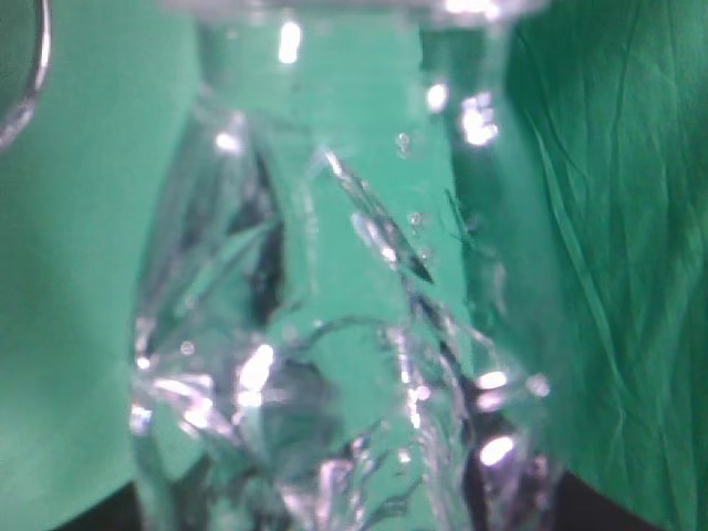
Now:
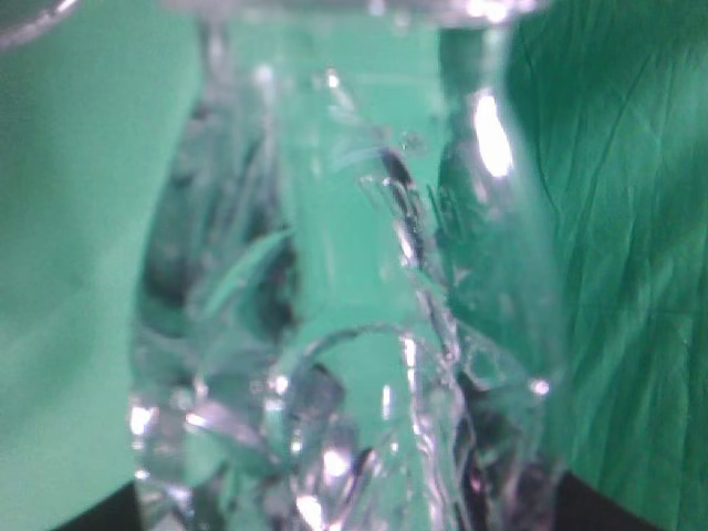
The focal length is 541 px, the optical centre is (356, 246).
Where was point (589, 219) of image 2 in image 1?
[618, 176]
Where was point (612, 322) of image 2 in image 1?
[668, 274]
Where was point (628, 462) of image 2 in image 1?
out of view
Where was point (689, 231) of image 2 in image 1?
out of view
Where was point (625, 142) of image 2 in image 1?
[637, 90]
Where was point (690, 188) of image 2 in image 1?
out of view
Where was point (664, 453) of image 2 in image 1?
out of view
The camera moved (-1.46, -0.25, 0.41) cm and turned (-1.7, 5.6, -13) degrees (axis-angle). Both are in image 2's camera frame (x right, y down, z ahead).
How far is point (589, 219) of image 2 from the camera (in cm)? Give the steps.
Match in image 1: (618, 176)
Lens distortion: small
Corrected for the turn = (618, 176) rotated by (1.7, -5.6, 13) degrees = (567, 216)
Disparity in x = 567 - 589 = -22 px
Pixels from centre = 567 - 356 = 211 px
Depth = (focal length * move right - pixels from centre * move ahead) / disparity = (541 * (-1.46) - 211 * 0.41) / (-22) = (-789.86 - 86.51) / (-22) = -876.37 / (-22) = 39.8 cm
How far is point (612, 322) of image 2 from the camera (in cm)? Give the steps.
Match in image 1: (668, 274)
Lens distortion: small
Corrected for the turn = (668, 274) rotated by (1.7, -5.6, 13) degrees = (589, 317)
Disparity in x = 589 - 612 = -23 px
Pixels from centre = 589 - 356 = 233 px
Depth = (focal length * move right - pixels from centre * move ahead) / disparity = (541 * (-1.46) - 233 * 0.41) / (-23) = (-789.86 - 95.53) / (-23) = -885.39 / (-23) = 38.5 cm
